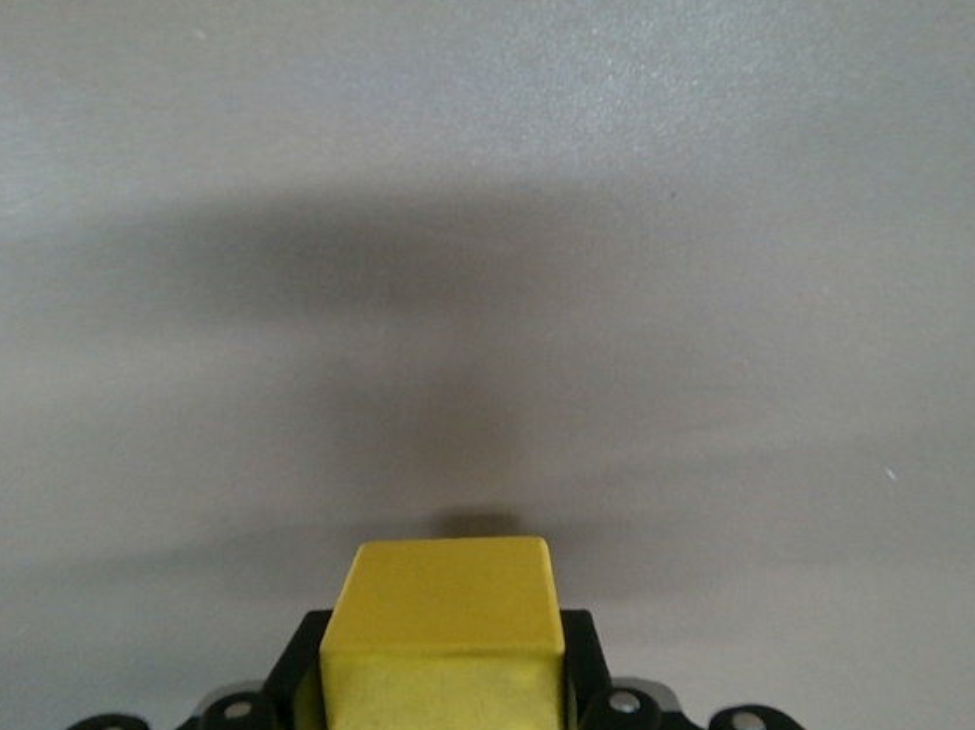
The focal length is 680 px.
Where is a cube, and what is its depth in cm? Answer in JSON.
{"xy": [440, 675], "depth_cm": 13.2}
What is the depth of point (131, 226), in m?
0.170
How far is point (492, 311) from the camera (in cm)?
17.6
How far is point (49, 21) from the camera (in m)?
0.155
